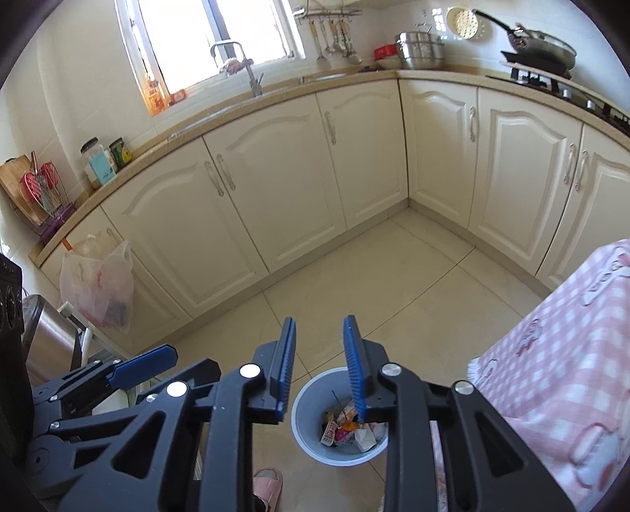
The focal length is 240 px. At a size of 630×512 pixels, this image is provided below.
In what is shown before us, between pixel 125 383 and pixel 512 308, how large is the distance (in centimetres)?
110.9

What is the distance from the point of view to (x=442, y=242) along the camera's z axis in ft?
3.537

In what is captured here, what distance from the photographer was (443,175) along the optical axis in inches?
37.61

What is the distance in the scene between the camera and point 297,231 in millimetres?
1036

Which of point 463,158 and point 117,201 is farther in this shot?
point 463,158

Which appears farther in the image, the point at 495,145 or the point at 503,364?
the point at 495,145

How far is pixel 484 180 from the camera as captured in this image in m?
0.762

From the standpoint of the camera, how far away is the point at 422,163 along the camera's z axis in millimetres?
1026

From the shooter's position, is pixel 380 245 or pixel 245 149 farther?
pixel 380 245

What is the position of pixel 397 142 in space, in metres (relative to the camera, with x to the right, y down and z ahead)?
(0.384, -0.578, 1.014)

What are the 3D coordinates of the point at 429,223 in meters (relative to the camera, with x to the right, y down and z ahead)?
(0.597, -0.214, 1.185)

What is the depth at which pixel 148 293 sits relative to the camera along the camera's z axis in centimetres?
82.0

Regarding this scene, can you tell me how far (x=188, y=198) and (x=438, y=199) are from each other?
43.17 inches

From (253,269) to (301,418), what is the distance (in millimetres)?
675

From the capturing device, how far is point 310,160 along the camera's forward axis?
87.2 centimetres

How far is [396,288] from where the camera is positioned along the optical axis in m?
0.971

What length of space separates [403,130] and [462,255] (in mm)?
657

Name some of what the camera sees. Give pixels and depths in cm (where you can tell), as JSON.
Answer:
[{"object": "plastic bag", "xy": [99, 287]}, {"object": "bin", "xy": [307, 410], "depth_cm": 54.4}, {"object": "pink slipper", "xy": [268, 486]}]
